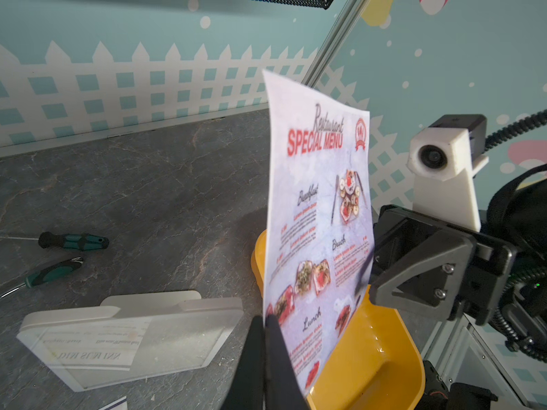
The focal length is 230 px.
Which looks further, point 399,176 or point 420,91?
point 399,176

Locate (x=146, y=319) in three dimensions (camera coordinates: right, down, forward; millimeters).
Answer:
(-104, 87, 184)

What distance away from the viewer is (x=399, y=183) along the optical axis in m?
0.668

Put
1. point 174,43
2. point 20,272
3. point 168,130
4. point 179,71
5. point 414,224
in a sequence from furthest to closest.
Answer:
point 168,130, point 179,71, point 174,43, point 20,272, point 414,224

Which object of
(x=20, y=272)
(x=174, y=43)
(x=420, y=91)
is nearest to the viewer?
(x=20, y=272)

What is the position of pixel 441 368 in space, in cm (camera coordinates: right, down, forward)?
(37.7, 34.4, 54.6)

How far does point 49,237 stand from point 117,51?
30.4cm

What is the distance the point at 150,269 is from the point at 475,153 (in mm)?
436

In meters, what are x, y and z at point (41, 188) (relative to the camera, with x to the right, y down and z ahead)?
(-0.388, -0.026, 0.363)

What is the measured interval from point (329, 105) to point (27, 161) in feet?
1.705

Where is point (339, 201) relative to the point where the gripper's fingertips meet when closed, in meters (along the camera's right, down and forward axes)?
(0.043, -0.050, 0.040)

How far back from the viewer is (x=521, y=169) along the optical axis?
47.9cm

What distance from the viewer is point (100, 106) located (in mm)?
430

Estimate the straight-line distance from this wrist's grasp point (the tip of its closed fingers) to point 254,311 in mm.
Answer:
362

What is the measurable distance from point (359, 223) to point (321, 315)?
0.209 feet

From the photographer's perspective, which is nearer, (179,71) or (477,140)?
(477,140)

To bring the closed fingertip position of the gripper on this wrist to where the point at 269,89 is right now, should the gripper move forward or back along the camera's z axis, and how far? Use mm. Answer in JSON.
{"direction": "back", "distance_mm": 24}

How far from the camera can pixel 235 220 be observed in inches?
19.35

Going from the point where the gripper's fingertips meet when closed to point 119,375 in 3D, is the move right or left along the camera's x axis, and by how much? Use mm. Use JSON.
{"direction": "left", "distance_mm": 185}

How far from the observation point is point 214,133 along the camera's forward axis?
569 millimetres

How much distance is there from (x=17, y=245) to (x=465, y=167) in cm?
54.2

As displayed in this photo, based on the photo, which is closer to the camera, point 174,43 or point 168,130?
point 174,43

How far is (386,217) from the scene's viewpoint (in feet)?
0.707

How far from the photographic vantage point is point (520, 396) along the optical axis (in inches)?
24.05

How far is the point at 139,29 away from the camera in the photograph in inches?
14.51

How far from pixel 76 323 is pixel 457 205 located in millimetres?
295

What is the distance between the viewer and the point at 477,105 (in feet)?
1.629
